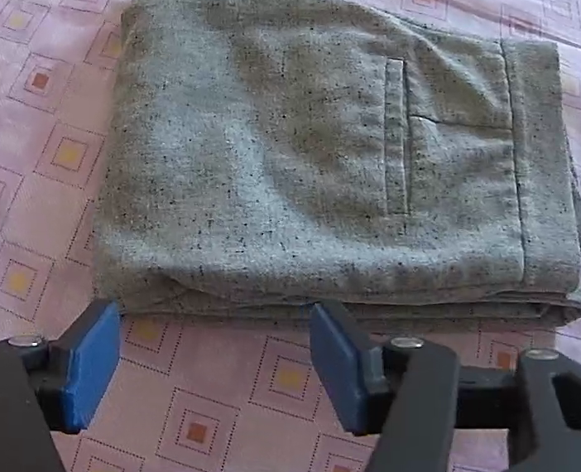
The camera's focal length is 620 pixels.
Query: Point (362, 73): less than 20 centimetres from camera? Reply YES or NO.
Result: NO
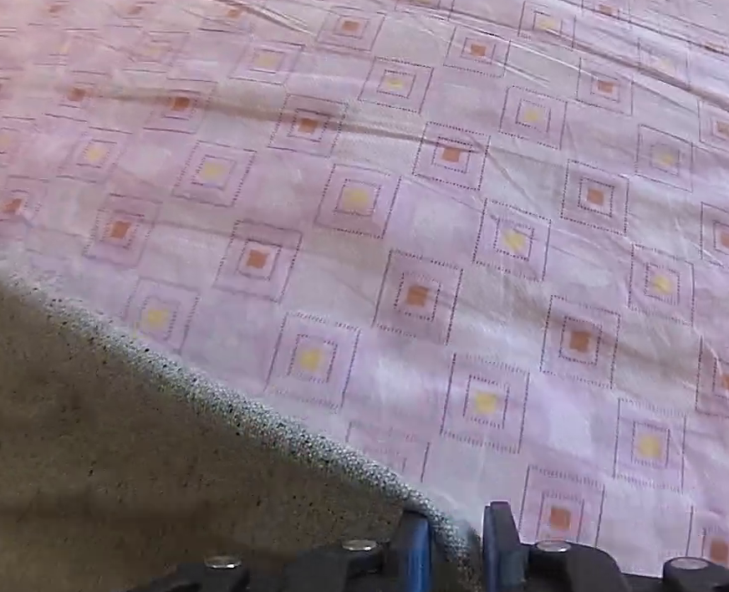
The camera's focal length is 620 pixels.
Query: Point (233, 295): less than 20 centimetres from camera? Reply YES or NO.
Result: NO
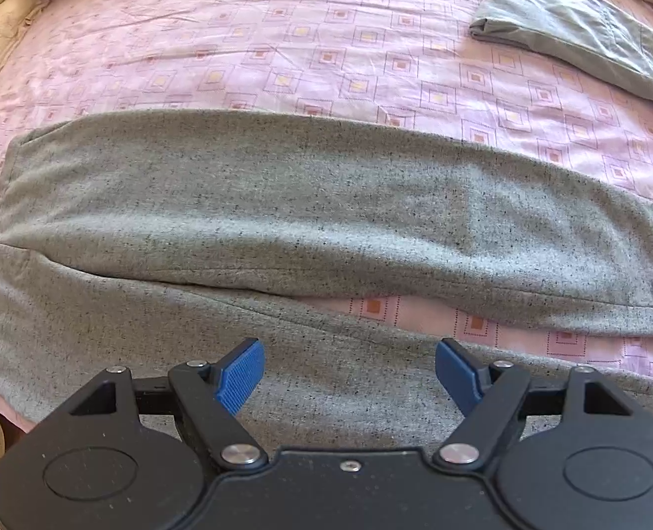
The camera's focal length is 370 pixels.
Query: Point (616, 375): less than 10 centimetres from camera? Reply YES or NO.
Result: NO
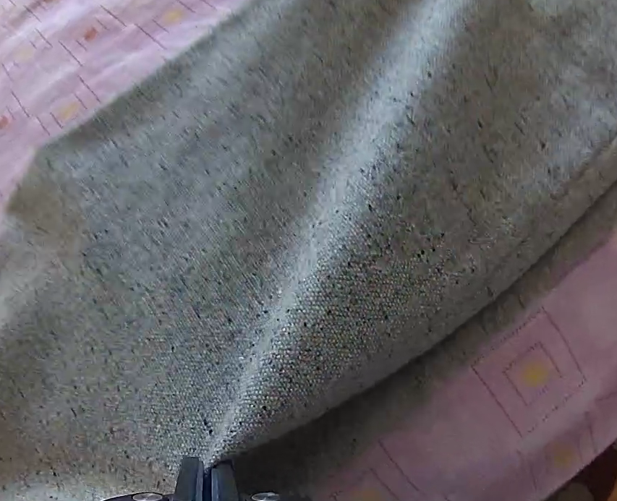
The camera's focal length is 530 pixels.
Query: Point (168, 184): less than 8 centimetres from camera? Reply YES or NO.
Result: NO
